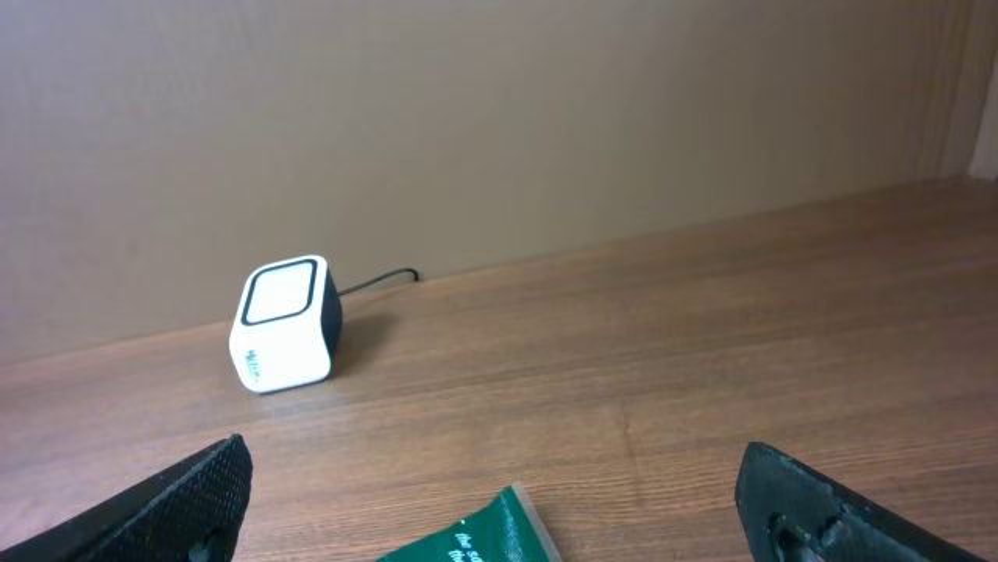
Are my fingertips within 0.9 m of the white barcode scanner? (Y/N) Y.
